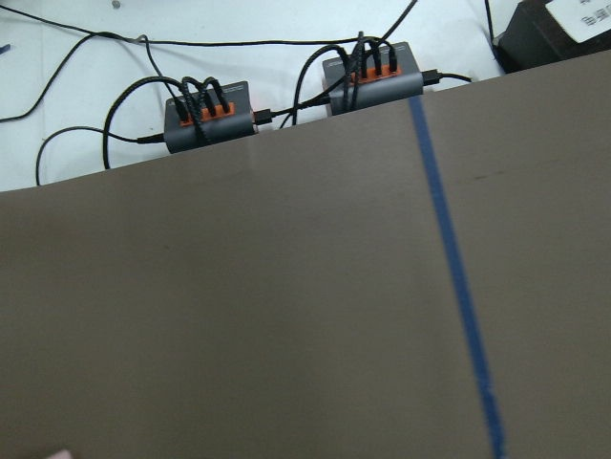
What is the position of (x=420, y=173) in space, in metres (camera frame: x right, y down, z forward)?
(0.088, -0.042, 0.342)

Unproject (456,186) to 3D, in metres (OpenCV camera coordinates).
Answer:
(0.114, -0.031, 0.337)

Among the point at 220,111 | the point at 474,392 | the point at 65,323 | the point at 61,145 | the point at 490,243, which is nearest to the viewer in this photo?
the point at 474,392

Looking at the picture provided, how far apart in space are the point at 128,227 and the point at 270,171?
12.4 cm

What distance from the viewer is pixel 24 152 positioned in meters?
0.51

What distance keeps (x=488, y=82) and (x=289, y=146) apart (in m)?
0.17

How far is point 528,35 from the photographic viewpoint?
0.40 meters

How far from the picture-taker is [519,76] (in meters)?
0.35

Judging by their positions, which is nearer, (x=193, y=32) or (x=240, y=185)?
(x=240, y=185)

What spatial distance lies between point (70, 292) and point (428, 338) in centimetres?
27.8

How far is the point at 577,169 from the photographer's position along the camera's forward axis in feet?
1.08

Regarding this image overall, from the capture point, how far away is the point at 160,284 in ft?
1.13

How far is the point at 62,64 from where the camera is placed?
0.53 meters

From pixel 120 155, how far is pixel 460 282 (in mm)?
379

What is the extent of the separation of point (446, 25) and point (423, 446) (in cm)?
41.4

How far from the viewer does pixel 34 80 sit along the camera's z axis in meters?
0.54

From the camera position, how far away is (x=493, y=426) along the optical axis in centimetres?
29.4

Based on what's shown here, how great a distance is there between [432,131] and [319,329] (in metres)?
0.18

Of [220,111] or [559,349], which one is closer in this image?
[559,349]

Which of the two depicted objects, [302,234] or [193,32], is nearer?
[302,234]

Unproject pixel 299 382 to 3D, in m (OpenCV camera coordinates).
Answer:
(-0.005, 0.110, 0.315)

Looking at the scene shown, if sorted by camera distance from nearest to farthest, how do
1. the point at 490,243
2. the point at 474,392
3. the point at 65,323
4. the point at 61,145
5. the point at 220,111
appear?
1. the point at 474,392
2. the point at 490,243
3. the point at 65,323
4. the point at 220,111
5. the point at 61,145

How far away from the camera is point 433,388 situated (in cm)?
30.4
